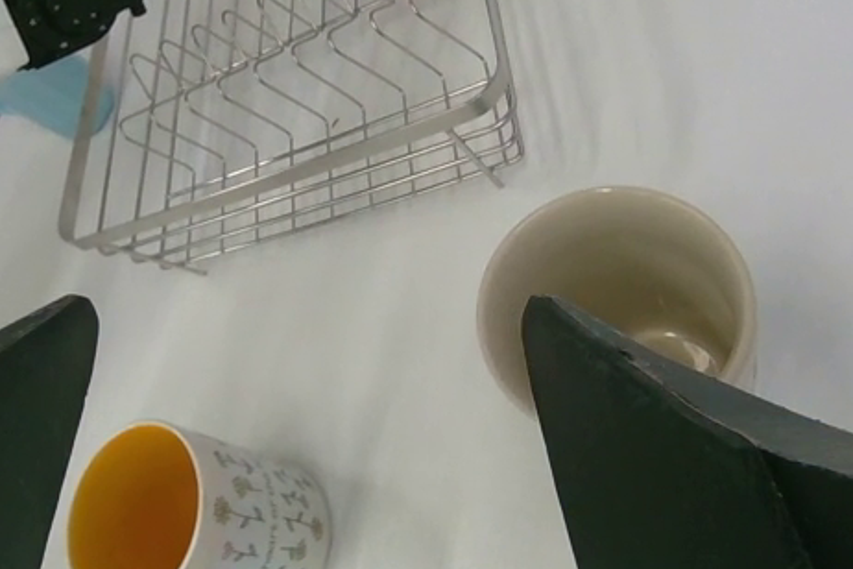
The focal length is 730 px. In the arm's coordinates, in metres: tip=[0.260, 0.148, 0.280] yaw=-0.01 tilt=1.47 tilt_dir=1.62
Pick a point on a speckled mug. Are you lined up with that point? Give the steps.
Speckled mug: pixel (205, 520)
Going straight down, the gripper lands at: (595, 520)
Offset right in the image ≈ -0.145 m
Offset up in the image ≈ -0.003 m
Image right, in the arm's axes = (cos(yaw), sin(yaw)) = (cos(-0.01), sin(-0.01)) = (1.000, -0.010)
Image up, in the arm's axes = (-sin(yaw), cos(yaw)) = (0.010, 1.000)
Move = offset right × image right + offset up × image up = -0.145 × (1.000, -0.010) + (-0.003) × (0.010, 1.000) = (-0.145, -0.002) m
Target = tip + move = (0.260, 0.148) + (-0.145, -0.002) = (0.115, 0.146) m
Distance to move = √((-0.145)² + (-0.002)²) = 0.145 m
Lined up (within 0.02 m)? 0.145 ≥ 0.02, so no
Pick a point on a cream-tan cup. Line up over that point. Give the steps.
Cream-tan cup: pixel (617, 289)
Going straight down, the gripper lands at: (595, 520)
Offset right in the image ≈ 0.041 m
Offset up in the image ≈ 0.081 m
Image right, in the arm's axes = (cos(yaw), sin(yaw)) = (cos(-0.01), sin(-0.01)) = (1.000, -0.010)
Image up, in the arm's axes = (-sin(yaw), cos(yaw)) = (0.010, 1.000)
Move = offset right × image right + offset up × image up = 0.041 × (1.000, -0.010) + 0.081 × (0.010, 1.000) = (0.042, 0.081) m
Target = tip + move = (0.260, 0.148) + (0.042, 0.081) = (0.302, 0.229) m
Distance to move = √(0.042² + 0.081²) = 0.091 m
Lined up before the move (within 0.02 m)? 0.091 ≥ 0.02, so no
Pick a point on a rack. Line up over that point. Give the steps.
Rack: pixel (288, 113)
Going straight down, the gripper lands at: (595, 520)
Offset right in the image ≈ -0.170 m
Offset up in the image ≈ 0.315 m
Image right, in the arm's axes = (cos(yaw), sin(yaw)) = (cos(-0.01), sin(-0.01)) = (1.000, -0.010)
Image up, in the arm's axes = (-sin(yaw), cos(yaw)) = (0.010, 1.000)
Move = offset right × image right + offset up × image up = -0.170 × (1.000, -0.010) + 0.315 × (0.010, 1.000) = (-0.167, 0.317) m
Target = tip + move = (0.260, 0.148) + (-0.167, 0.317) = (0.093, 0.465) m
Distance to move = √((-0.167)² + 0.317²) = 0.358 m
Lined up before the move (within 0.02 m)? 0.358 ≥ 0.02, so no
